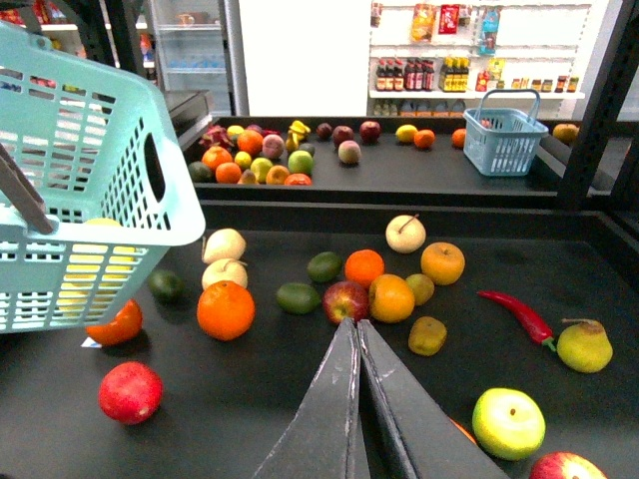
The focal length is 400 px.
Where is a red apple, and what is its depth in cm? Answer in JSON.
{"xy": [131, 392], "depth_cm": 51.6}
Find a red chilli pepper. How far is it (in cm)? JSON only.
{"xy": [529, 317], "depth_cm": 68.8}
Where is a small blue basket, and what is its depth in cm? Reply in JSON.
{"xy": [499, 140], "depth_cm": 128.4}
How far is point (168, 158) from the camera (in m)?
0.405
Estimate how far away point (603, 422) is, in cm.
54.1
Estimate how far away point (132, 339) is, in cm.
68.1
